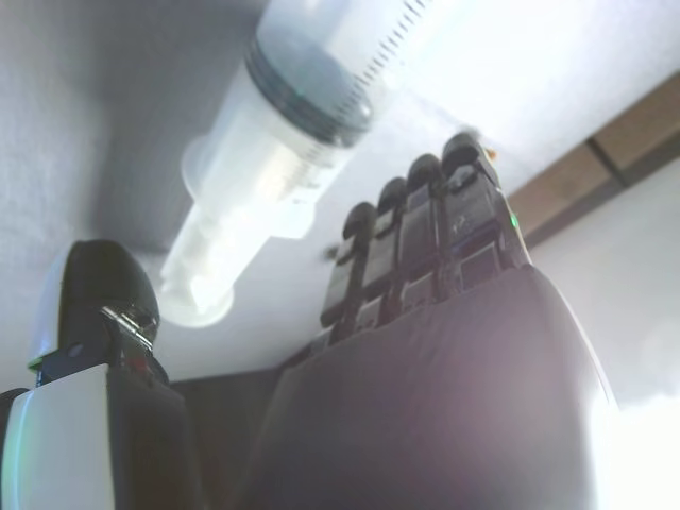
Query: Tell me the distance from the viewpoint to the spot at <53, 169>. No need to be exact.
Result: Depth: 8 inches.
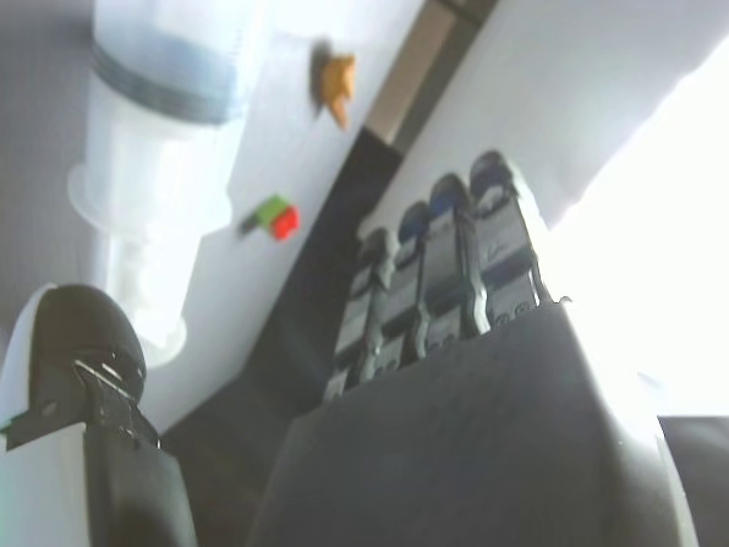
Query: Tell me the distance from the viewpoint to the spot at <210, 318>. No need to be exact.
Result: Depth: 21 inches.
